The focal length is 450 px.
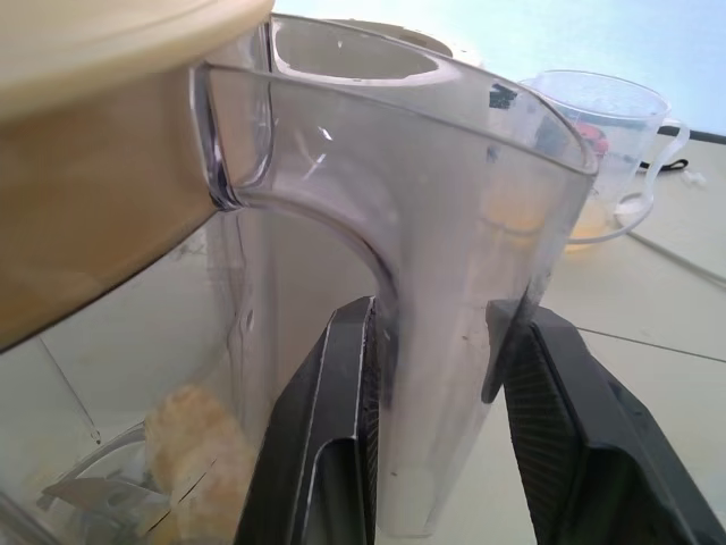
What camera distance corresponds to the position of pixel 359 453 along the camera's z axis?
0.061 metres

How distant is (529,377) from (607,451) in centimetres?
1.7

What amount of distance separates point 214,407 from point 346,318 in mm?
81

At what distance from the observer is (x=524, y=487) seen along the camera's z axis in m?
0.076

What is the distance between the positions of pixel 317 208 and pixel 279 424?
0.043 m

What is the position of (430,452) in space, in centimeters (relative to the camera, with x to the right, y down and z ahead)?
(1.7, 4.2, 10.5)

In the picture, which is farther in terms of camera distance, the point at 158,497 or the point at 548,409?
the point at 158,497

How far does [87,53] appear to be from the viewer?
0.084 metres

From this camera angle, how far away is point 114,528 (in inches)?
5.50

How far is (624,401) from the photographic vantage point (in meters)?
0.065

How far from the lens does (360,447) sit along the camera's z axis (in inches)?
2.38

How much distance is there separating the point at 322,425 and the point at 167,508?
0.108 m

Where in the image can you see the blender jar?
(453, 204)

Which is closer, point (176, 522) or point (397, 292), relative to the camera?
point (397, 292)

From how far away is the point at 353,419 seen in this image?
61mm

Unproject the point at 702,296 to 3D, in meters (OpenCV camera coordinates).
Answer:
(0.241, 0.016, 0.308)

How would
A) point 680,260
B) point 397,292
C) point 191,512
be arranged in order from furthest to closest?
1. point 680,260
2. point 191,512
3. point 397,292

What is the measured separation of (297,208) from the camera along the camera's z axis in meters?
0.089
